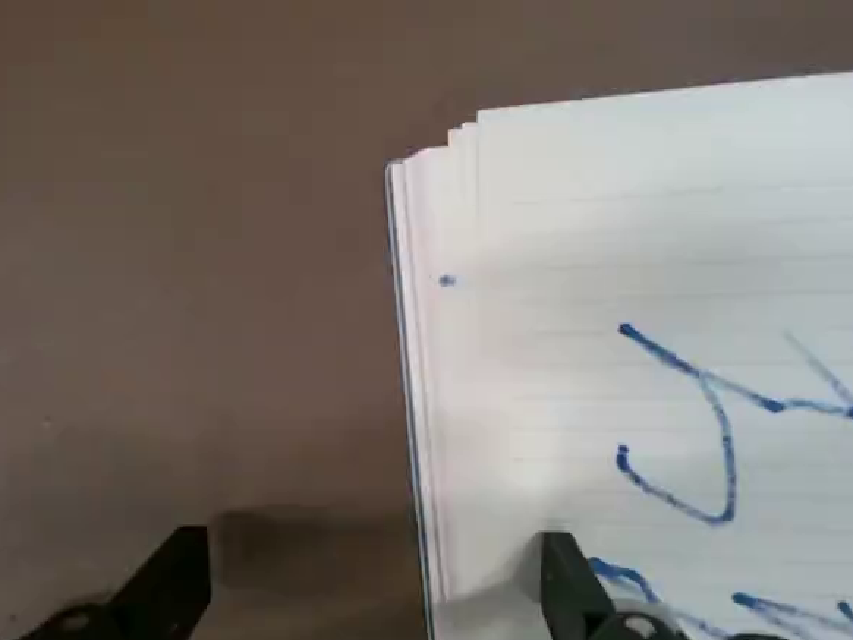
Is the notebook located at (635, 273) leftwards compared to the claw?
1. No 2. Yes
1
